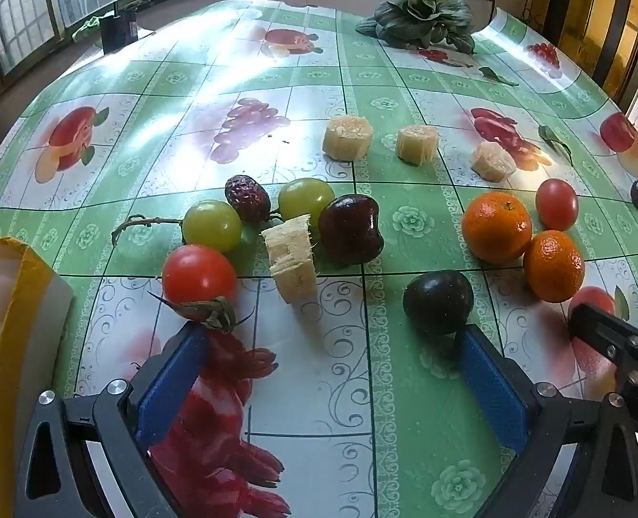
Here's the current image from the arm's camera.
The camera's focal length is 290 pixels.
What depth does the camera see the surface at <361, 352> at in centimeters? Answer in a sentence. It's 11 cm away.
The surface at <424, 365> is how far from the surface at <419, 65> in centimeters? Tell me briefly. approx 33 cm
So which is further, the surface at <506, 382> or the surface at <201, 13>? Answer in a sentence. The surface at <201, 13> is deeper.
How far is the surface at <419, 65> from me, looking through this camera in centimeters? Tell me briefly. Maybe 27 cm.
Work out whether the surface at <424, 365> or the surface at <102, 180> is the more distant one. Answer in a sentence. The surface at <102, 180> is more distant.
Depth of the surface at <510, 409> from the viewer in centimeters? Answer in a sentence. It's about 6 cm away.
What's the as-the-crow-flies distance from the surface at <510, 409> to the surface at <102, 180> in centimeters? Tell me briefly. Roughly 28 cm.
